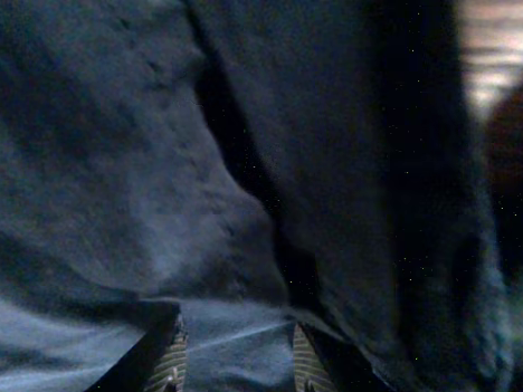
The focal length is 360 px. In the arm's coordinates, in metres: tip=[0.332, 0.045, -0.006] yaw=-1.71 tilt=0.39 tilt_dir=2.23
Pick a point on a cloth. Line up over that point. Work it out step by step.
Cloth: pixel (54, 168)
Where the gripper would land: (243, 321)
Error right in the picture ≈ -0.042 m
Error up in the picture ≈ 0.043 m
Picture right, in the arm's axes = (cos(yaw), sin(yaw)) = (cos(-1.71), sin(-1.71)) = (-0.139, -0.990)
Picture up, in the arm's axes = (-sin(yaw), cos(yaw)) = (0.990, -0.139)
Move = error right × picture right + error up × picture up = -0.042 × (-0.139, -0.990) + 0.043 × (0.990, -0.139) = (0.048, 0.036) m
Target = tip + move = (0.332, 0.045) + (0.048, 0.036) = (0.380, 0.081) m
Length of the move = √(0.048² + 0.036²) = 0.060 m
Lined up before the move (within 0.02 m)? 0.060 ≥ 0.02, so no
